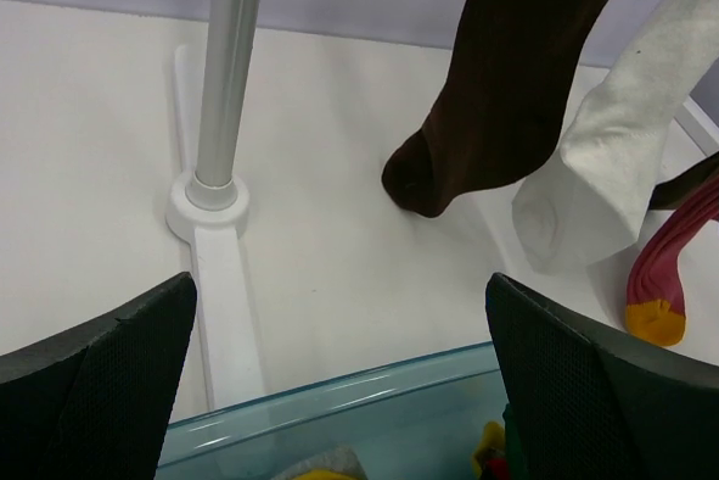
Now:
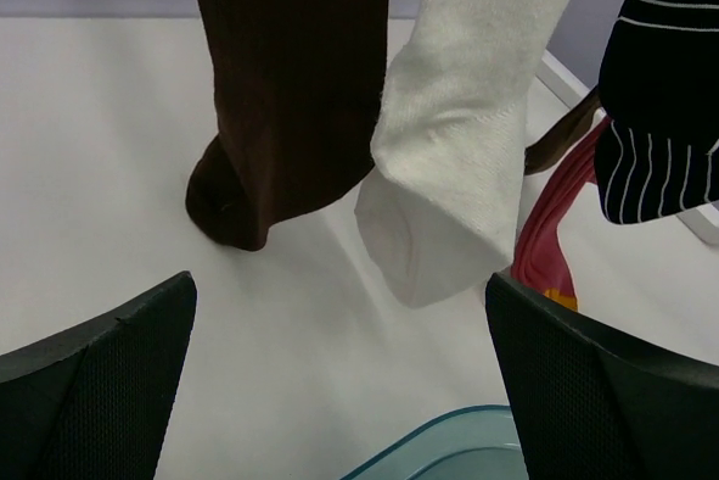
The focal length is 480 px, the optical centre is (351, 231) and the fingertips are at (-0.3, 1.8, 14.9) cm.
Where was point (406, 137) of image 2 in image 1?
[583, 138]
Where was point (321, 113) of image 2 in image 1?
[514, 123]
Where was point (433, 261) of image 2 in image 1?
[574, 237]
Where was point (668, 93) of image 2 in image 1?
out of view
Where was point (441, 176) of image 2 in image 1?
[599, 168]
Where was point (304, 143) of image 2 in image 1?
[496, 141]
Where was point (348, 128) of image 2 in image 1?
[532, 133]
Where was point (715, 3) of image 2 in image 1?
out of view
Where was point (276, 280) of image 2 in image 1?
[439, 243]
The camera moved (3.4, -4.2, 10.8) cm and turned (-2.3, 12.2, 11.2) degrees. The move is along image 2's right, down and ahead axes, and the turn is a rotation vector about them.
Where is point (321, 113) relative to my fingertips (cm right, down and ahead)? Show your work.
In image 1: (514, 123)
Lens distortion: small
With the camera's turn undone = (514, 123) rotated by (2.3, -12.2, -11.2) degrees = (383, 89)
Shift in x = 383 - 321 = 62 px
Pixels from centre = 383 - 351 = 32 px
Depth = (focal length * move right - pixels from centre * move ahead) / shift = (480 * 3.4 - 32 * 10.8) / 62 = (1632 - 345.6) / 62 = 1286.4 / 62 = 20.7 cm
Right of the camera = (x - centre x) * depth / focal length = (321 - 351) * 20.7 / 480 = -1.3 cm
Down from the camera = (y - centre y) * depth / focal length = (113 - 231) * 20.7 / 480 = -5.1 cm
From the fingertips = (right, down, depth) - fingertips = (-1.3, -5.1, 20.7) - (-0.3, 1.8, 14.9) = (-1.0, -6.9, 5.8) cm
Between the fingers? no
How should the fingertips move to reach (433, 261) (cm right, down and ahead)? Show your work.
In image 1: (574, 237)
Lens distortion: small
With the camera's turn undone = (574, 237) rotated by (2.3, -12.2, -11.2) degrees = (456, 187)
Shift in y = 187 - 261 = -74 px
Pixels from centre = 187 - 231 = -44 px
Depth = (focal length * move down - pixels from centre * move ahead) / shift = (480 * (-4.2) - (-44) * 10.8) / (-74) = (-2016 - (-475.2)) / (-74) = -1540.8 / (-74) = 20.8 cm
Right of the camera = (x - centre x) * depth / focal length = (433 - 351) * 20.8 / 480 = 3.6 cm
Down from the camera = (y - centre y) * depth / focal length = (261 - 231) * 20.8 / 480 = 1.3 cm
From the fingertips = (right, down, depth) - fingertips = (3.6, 1.3, 20.8) - (-0.3, 1.8, 14.9) = (3.9, -0.5, 5.9) cm
Between the fingers? no
